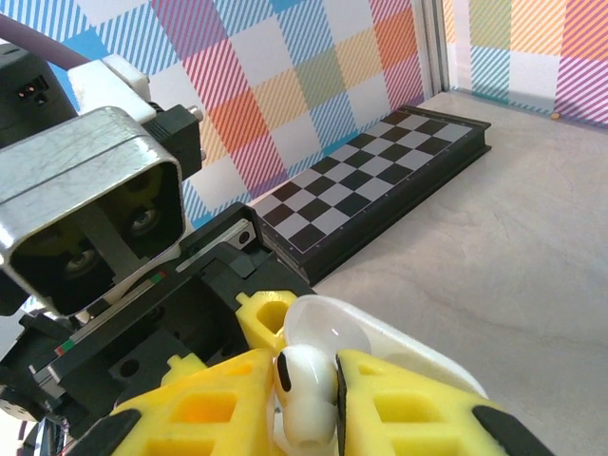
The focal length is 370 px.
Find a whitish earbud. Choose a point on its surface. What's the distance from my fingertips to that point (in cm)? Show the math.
Where the fingertips would meet: pixel (305, 370), depth ≈ 9.3 cm
Whitish earbud: pixel (305, 370), depth ≈ 8.2 cm
Forward = object depth − fingertip depth = 8.2 − 9.3 = -1.1 cm
Right of the fingertips ≈ 0.0 cm
Down from the fingertips ≈ -0.4 cm
Total distance = √(forward² + right² + down²) = √((-1.1)² + 0.0² + (-0.4)²) = 1.2 cm
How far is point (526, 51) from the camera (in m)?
0.59
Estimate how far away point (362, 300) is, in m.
0.44
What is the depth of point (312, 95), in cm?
70.7
